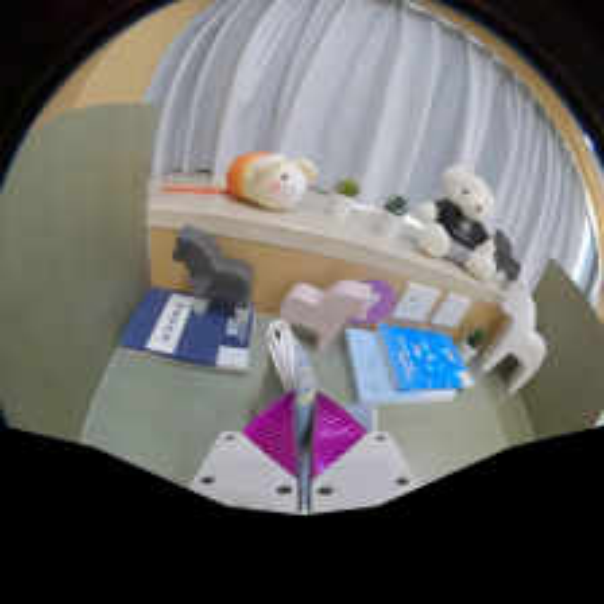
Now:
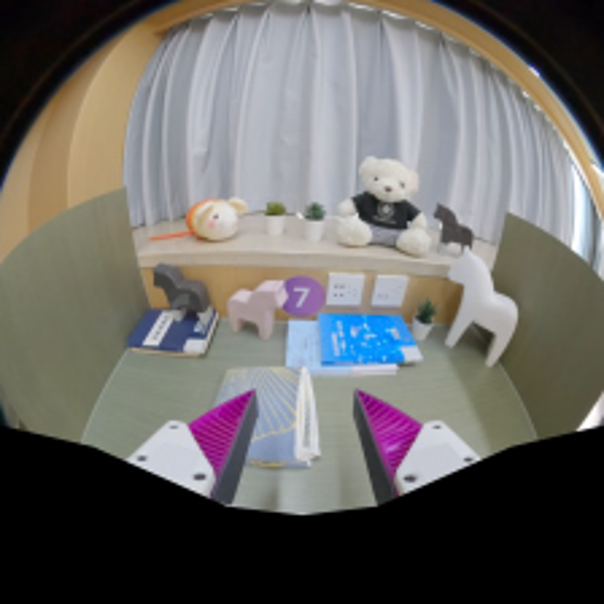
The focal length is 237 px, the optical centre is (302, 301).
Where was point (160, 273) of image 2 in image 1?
[188, 241]
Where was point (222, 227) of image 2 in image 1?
[289, 194]
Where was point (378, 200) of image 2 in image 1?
[462, 215]
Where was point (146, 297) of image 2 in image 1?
[149, 272]
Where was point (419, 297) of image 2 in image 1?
[470, 320]
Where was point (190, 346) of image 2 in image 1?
[224, 357]
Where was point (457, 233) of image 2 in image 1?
[508, 264]
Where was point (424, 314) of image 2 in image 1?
[475, 339]
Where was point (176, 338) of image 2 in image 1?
[200, 342]
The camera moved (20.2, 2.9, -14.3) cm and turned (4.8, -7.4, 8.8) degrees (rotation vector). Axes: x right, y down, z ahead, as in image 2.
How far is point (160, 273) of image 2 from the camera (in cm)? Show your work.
Match in image 1: (188, 241)
Lens distortion: too large to triangulate
Estimated depth ≈ 48.6 cm
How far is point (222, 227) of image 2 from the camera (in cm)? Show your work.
Match in image 1: (289, 194)
Lens distortion: too large to triangulate
Estimated depth ≈ 55.5 cm
